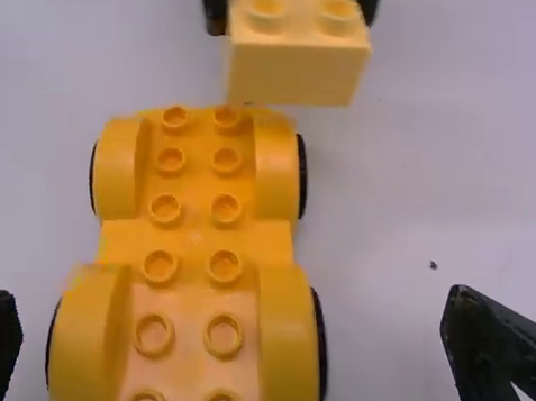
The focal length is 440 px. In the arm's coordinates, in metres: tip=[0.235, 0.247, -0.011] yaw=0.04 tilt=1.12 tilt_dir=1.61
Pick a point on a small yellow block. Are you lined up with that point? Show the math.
Small yellow block: at (300, 48)
Going straight down, the gripper lands at: (229, 323)
Gap right in the picture ≈ 0.016 m
Gap up in the picture ≈ 0.045 m
Picture right, in the arm's axes = (cos(yaw), sin(yaw)) = (cos(0.04), sin(0.04)) = (0.999, 0.040)
Picture up, in the arm's axes = (-sin(yaw), cos(yaw)) = (-0.040, 0.999)
Move = gap right × picture right + gap up × picture up = 0.016 × (0.999, 0.040) + 0.045 × (-0.040, 0.999) = (0.014, 0.046) m
Target = tip + move = (0.235, 0.247) + (0.014, 0.046) = (0.249, 0.293) m
Length of the move = √(0.014² + 0.046²) = 0.048 m
Lined up (within 0.02 m)? 0.048 ≥ 0.02, so no
